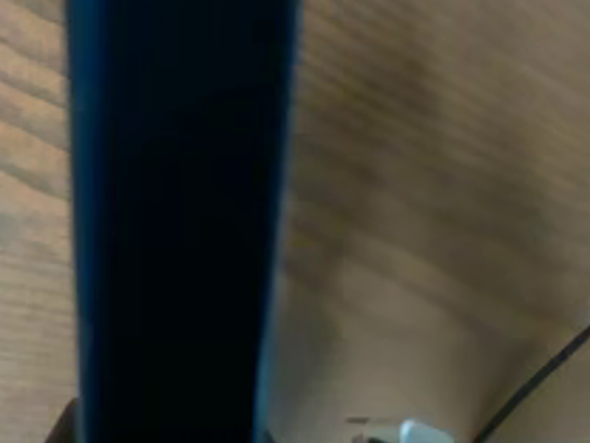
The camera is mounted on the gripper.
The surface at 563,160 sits four hundred fifty-nine millimetres from the camera.
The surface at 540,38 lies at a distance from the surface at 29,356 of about two hundred sixty millimetres.
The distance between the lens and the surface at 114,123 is forty-eight millimetres.
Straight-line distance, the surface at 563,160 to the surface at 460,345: one hundred millimetres.
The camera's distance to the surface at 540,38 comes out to four hundred eighteen millimetres.
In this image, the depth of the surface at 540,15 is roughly four hundred fourteen millimetres.
